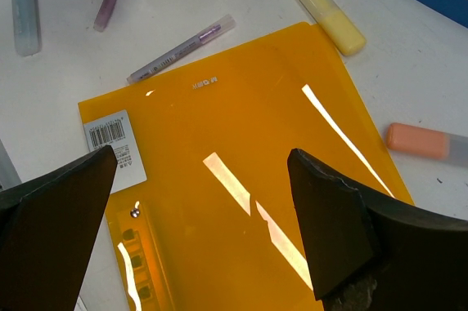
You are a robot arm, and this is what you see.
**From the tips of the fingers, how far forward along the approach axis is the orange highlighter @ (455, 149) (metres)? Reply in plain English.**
The approach depth from the fingertips to the orange highlighter @ (455, 149) is about 0.062 m.

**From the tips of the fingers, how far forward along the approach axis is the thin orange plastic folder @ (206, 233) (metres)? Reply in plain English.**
The approach depth from the fingertips to the thin orange plastic folder is about 0.014 m.

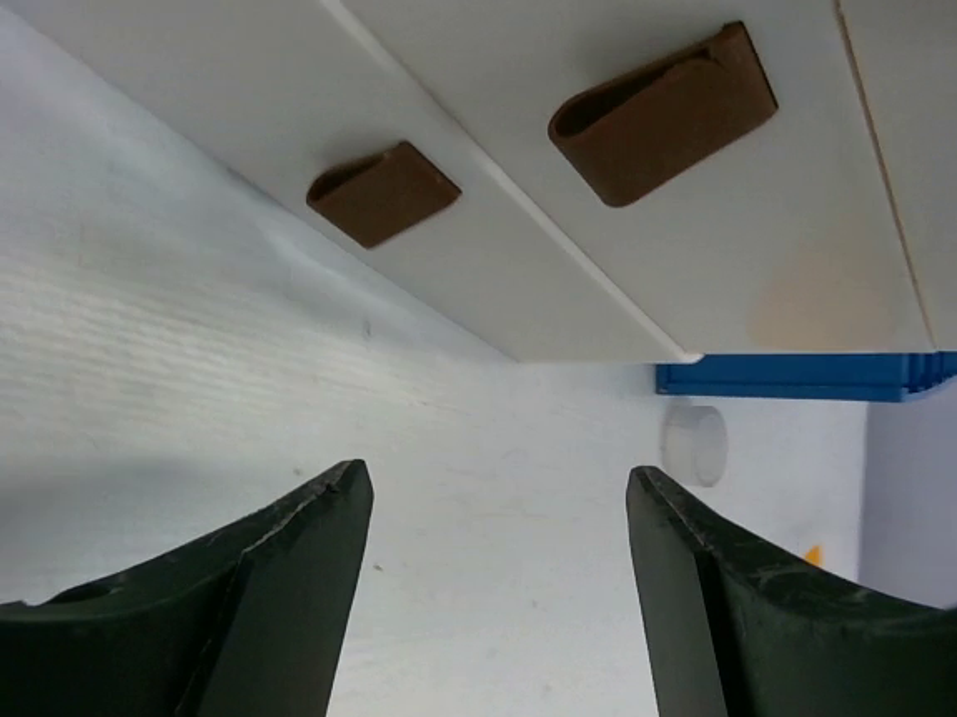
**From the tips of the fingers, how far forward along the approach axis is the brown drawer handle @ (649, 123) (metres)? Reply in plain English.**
The approach depth from the fingertips to the brown drawer handle @ (649, 123) is about 0.030 m.

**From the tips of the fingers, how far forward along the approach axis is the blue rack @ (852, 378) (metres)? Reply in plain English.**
The approach depth from the fingertips to the blue rack is about 0.127 m.

